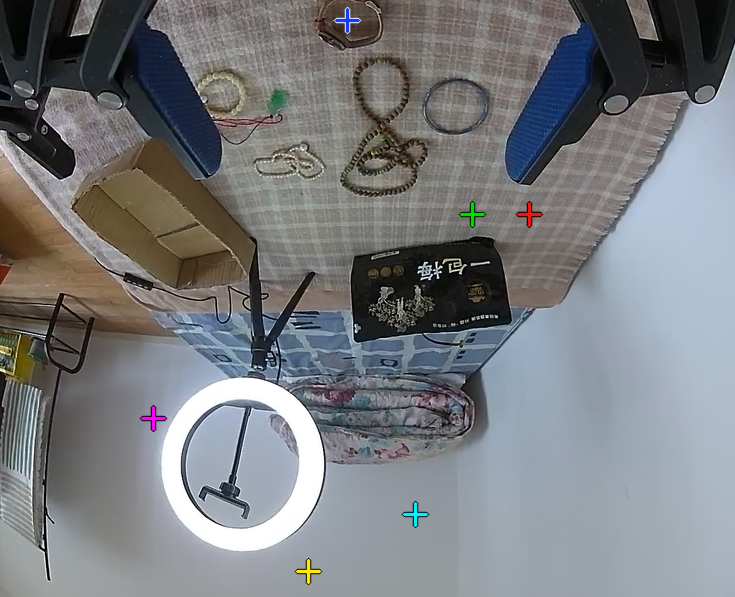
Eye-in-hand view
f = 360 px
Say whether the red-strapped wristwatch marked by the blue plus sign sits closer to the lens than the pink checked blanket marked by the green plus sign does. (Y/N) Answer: Y
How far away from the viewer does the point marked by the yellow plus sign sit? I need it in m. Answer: 1.362
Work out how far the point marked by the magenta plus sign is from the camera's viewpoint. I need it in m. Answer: 1.690
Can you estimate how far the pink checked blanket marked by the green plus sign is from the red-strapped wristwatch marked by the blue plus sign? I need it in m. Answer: 0.319
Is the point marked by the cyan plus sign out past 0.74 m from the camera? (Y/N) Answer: Y
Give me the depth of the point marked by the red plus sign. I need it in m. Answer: 0.476
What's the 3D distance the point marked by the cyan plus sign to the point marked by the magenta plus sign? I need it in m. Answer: 1.487
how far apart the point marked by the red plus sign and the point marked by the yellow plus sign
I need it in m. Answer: 1.783
